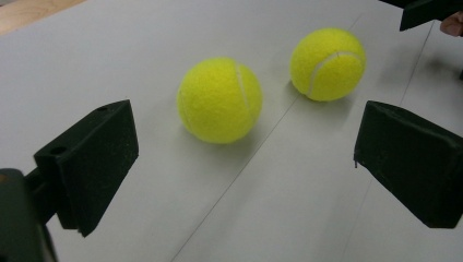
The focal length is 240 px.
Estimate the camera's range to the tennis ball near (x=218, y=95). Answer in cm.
About 15.9 cm.
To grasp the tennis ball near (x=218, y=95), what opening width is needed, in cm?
About 6.2 cm.
